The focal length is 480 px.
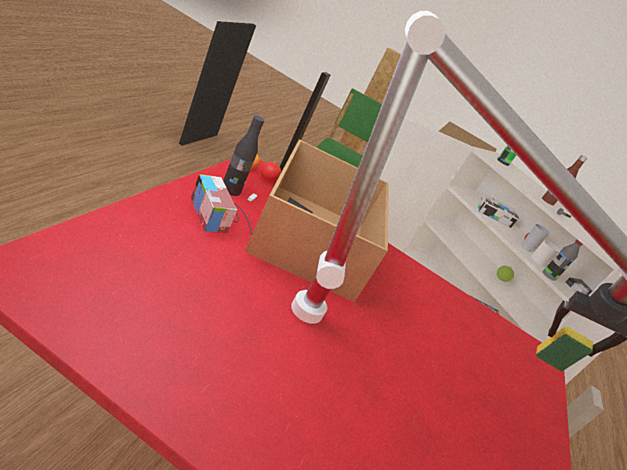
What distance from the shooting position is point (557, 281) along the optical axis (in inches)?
79.04

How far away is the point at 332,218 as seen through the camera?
4.895 ft

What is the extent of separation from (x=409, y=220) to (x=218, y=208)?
61.71 inches

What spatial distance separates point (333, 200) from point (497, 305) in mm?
1337

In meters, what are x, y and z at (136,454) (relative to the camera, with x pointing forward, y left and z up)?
(1.625, 0.597, -0.743)

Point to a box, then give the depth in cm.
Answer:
(213, 204), 113.8 cm

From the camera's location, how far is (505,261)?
239.1 centimetres

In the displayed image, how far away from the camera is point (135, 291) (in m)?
0.923

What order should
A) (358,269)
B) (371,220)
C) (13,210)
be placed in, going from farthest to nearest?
(13,210) > (371,220) > (358,269)

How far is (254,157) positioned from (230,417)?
722 millimetres

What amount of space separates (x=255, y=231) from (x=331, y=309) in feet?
0.837

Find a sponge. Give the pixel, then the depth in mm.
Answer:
(564,348), 1046 mm

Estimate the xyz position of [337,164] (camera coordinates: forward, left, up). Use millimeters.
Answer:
(1442, -72, 213)

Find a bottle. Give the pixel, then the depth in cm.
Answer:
(243, 158), 128.8 cm

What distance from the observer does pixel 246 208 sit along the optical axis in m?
1.329

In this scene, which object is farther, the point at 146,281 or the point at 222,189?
the point at 222,189

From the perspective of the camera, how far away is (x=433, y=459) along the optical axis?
90.6 cm

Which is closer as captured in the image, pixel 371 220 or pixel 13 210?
pixel 371 220

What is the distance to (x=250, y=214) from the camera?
51.77 inches

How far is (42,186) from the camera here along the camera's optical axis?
8.166 ft
